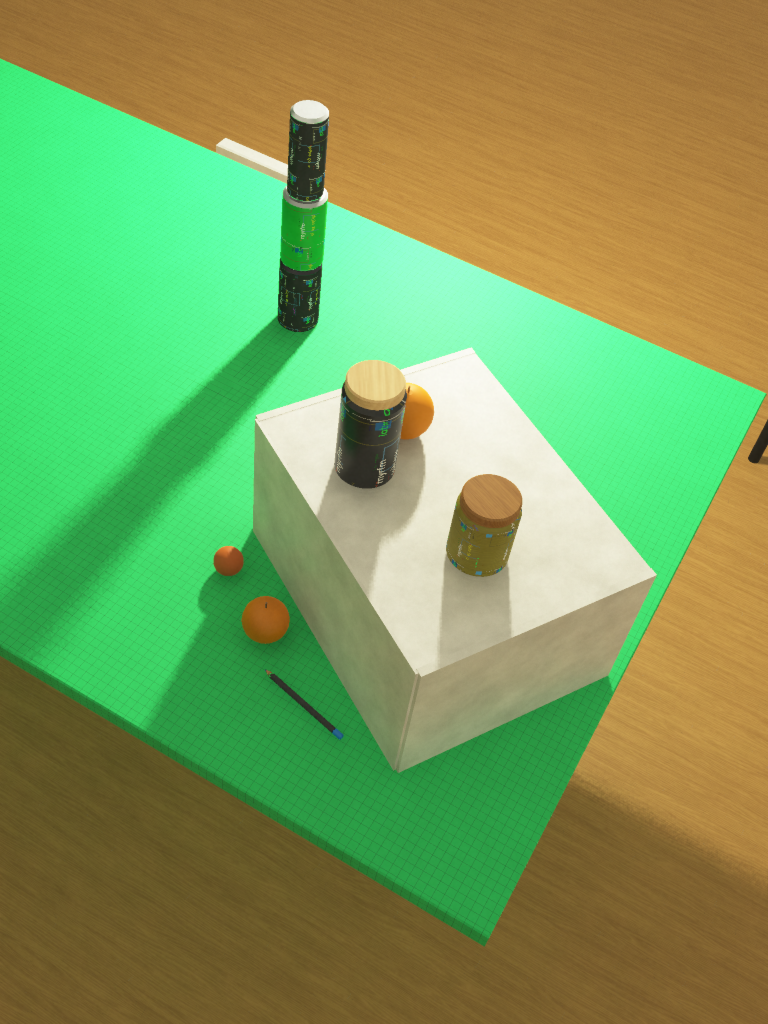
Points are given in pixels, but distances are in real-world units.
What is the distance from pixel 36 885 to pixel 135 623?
80.5 cm

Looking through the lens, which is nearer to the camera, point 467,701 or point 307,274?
point 467,701

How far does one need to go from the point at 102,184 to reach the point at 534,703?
1.218 metres

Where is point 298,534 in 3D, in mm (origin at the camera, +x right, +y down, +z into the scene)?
(-104, 27, 1395)

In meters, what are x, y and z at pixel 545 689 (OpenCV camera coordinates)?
(0.198, 0.217, 1.403)

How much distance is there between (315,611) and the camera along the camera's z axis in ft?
4.708

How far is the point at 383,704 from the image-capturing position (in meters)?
1.318

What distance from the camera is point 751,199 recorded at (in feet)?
11.660

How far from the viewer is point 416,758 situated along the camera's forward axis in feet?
4.457

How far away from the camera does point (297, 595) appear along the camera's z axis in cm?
148.2

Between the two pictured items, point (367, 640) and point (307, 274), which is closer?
point (367, 640)

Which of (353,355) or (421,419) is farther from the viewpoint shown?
(353,355)

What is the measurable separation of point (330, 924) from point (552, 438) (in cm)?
94.7

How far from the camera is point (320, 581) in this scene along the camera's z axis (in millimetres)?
1378

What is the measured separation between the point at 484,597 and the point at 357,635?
15.9cm

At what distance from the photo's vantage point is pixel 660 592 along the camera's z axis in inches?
61.94

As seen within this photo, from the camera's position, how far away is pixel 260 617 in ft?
4.658
